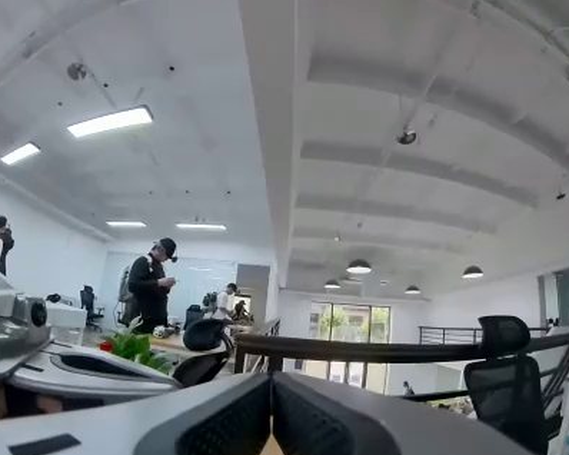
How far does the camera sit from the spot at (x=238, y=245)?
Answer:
About 5.79 m from the camera.
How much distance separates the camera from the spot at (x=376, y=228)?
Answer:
Roughly 5.43 m.
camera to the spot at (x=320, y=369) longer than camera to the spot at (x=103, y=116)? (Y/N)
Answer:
Y
